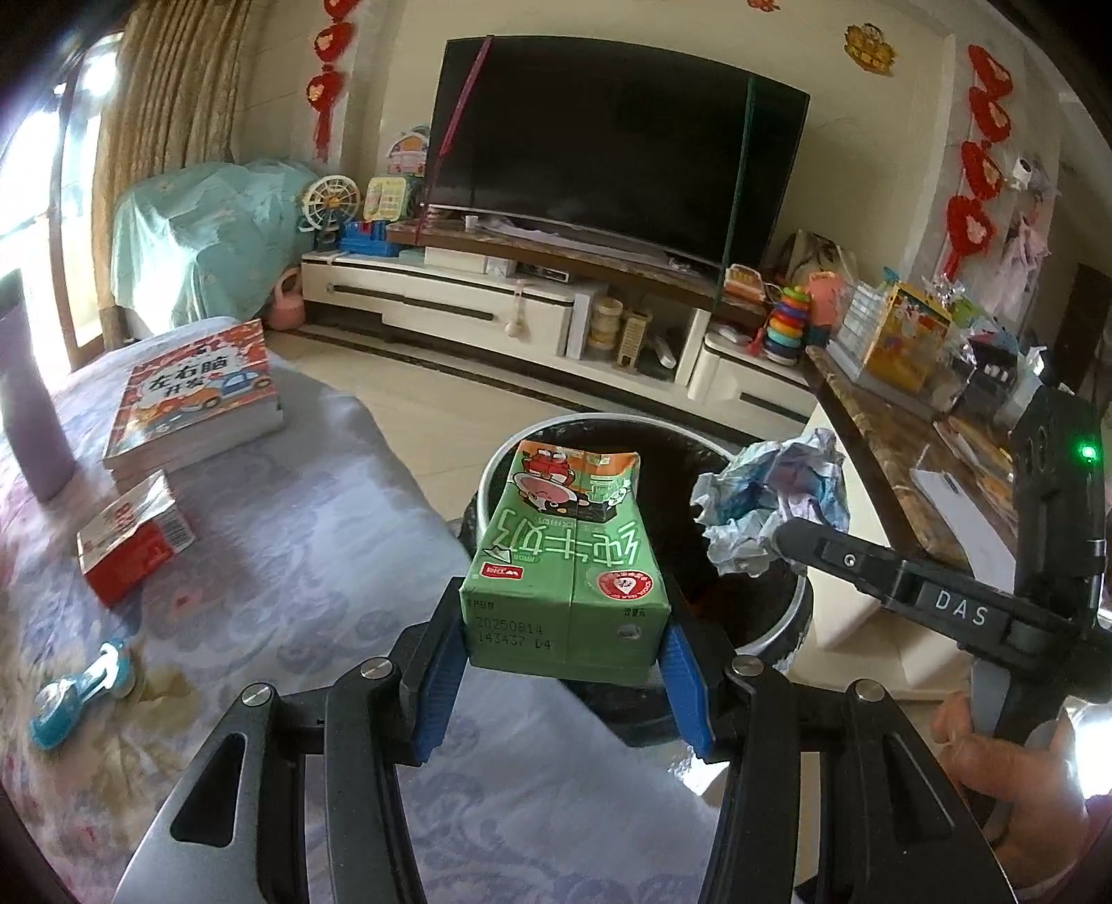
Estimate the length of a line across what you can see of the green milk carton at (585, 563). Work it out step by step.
Physical size ~ 4.5 cm
Edge pixels: (477, 551), (658, 572)
Size in pixels = sqrt((658 - 477)**2 + (572 - 551)**2) = 182 px
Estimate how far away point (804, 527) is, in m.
0.139
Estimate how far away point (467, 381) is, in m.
1.258
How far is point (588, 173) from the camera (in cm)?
104.3
